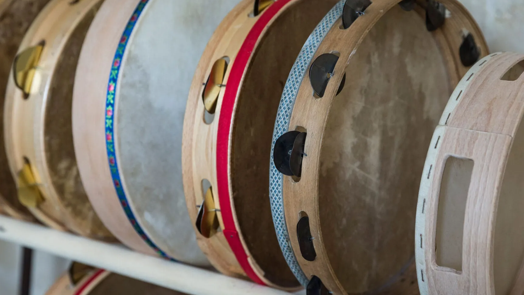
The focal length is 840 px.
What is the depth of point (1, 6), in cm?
103.7
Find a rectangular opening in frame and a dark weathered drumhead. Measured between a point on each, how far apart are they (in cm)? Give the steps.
Rectangular opening in frame: pixel (452, 212), depth ≈ 68.9 cm
Dark weathered drumhead: pixel (380, 158), depth ≈ 82.7 cm
Gap in the image plane ≈ 5.5 cm
Depth gap = 82.7 − 68.9 = 13.8 cm
Total distance = √(gap in the image plane² + depth gap²) = √(5.5² + 13.8²) = 14.9 cm
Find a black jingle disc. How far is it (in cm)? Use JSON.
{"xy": [289, 153], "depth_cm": 70.2}
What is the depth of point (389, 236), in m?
0.852
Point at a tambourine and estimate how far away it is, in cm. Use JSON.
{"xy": [364, 141], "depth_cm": 80.5}
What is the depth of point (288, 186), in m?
0.716
